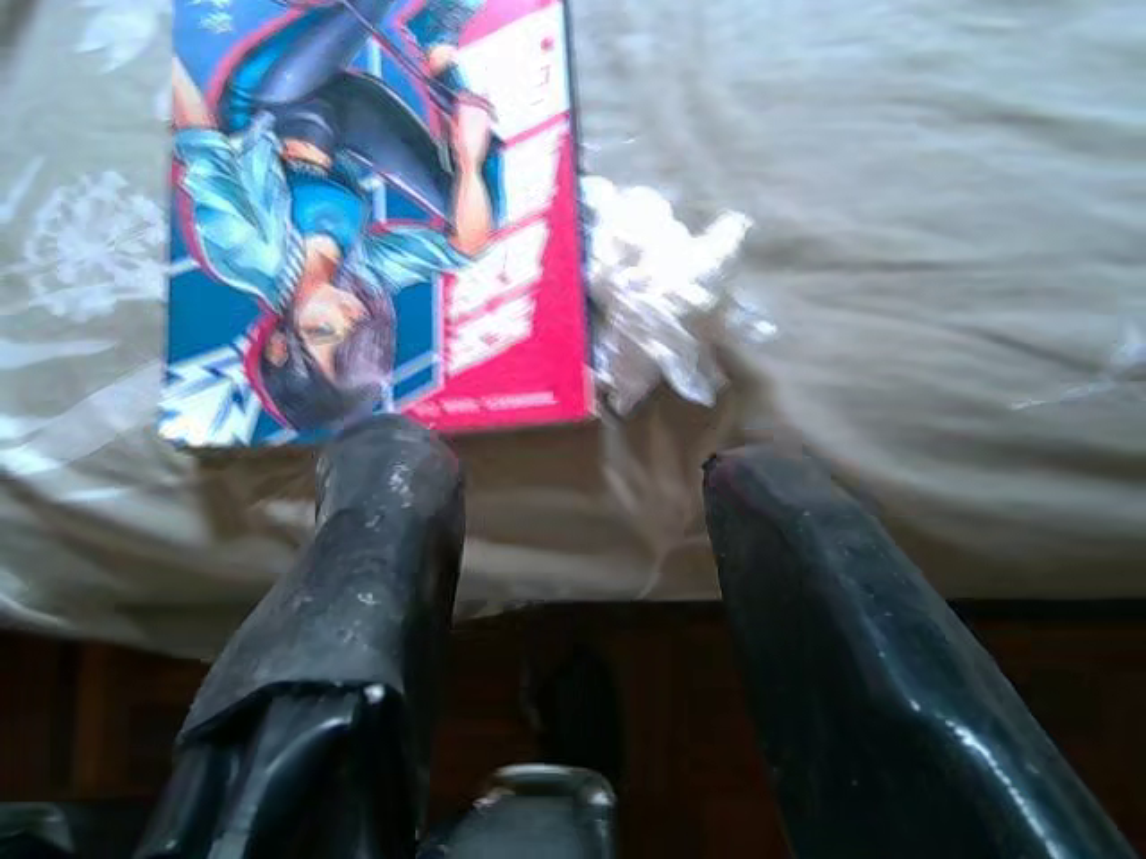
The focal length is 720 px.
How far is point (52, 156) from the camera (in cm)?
25.4
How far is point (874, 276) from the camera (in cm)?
23.4
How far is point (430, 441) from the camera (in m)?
0.087
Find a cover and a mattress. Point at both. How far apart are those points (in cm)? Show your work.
Cover: at (376, 237), depth ~ 23.6 cm
Mattress: at (928, 160), depth ~ 23.8 cm
Difference in the image plane ~ 18.6 cm
Depth difference = 23.8 - 23.6 = 0.2 cm
Total distance = sqrt(difference in the image plane**2 + depth difference**2) = sqrt(18.6**2 + 0.2**2) = 18.6 cm
